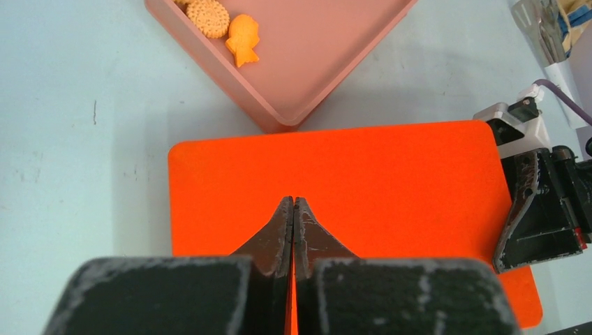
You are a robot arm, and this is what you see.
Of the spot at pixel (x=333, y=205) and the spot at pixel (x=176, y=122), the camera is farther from the spot at pixel (x=176, y=122).
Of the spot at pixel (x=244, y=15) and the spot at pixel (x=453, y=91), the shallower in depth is the spot at pixel (x=244, y=15).
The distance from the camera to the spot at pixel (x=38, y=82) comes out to 0.284 meters.
